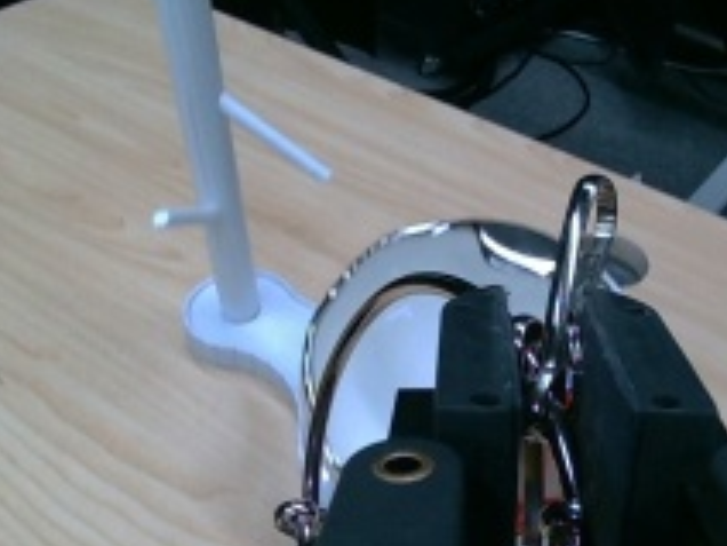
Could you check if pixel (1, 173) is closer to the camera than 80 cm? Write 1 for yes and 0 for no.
1
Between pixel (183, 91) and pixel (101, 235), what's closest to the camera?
pixel (183, 91)
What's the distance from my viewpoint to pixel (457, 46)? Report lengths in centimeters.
172.4
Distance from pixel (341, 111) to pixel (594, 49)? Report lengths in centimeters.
155.7
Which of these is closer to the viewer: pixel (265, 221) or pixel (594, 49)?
pixel (265, 221)
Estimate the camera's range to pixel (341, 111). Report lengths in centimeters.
56.7
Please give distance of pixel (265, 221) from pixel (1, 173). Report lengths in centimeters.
17.7
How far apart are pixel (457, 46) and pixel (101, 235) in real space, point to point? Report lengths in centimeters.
139.3
